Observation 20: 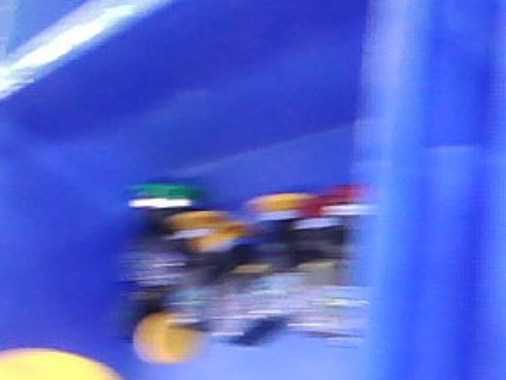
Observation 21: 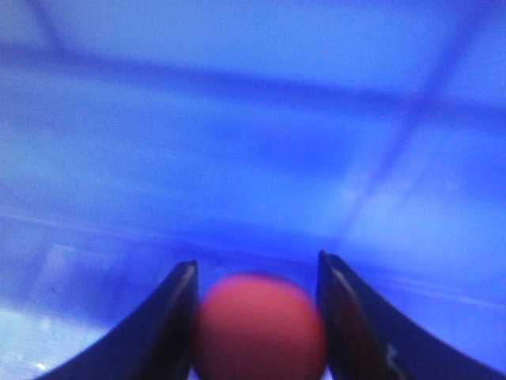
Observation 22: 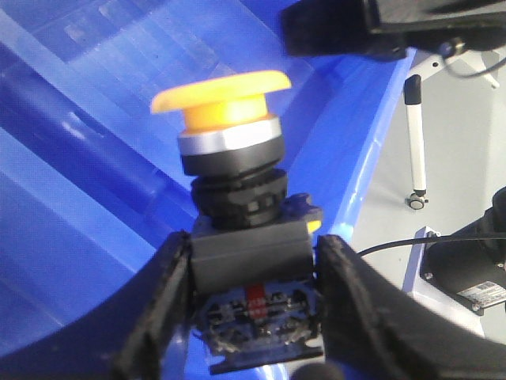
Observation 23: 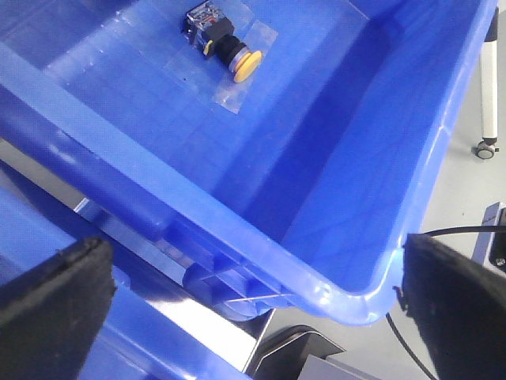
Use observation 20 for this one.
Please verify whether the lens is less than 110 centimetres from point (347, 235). yep
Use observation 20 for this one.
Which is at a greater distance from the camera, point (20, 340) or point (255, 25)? point (20, 340)
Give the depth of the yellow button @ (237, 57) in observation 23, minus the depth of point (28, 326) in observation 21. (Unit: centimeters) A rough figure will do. 23 centimetres
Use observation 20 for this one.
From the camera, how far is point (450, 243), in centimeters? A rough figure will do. 27 centimetres
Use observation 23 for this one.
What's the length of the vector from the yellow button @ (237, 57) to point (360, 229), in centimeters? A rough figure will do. 23 centimetres
